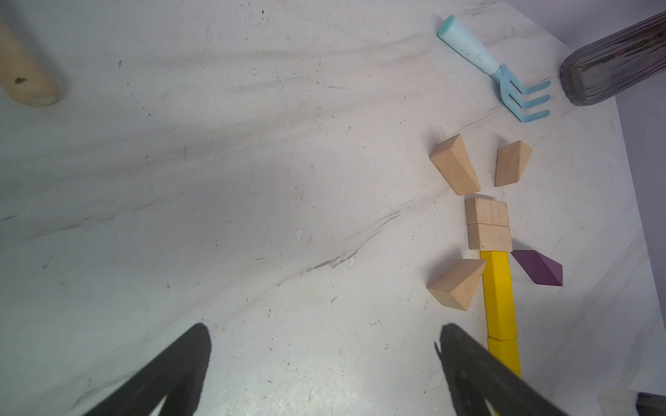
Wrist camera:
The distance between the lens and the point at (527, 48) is 418 mm.
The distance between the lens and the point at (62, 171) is 150 mm.
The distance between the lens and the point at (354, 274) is 218 mm.
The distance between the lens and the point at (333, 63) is 248 mm.
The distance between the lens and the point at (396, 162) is 260 mm.
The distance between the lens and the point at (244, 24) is 216 mm.
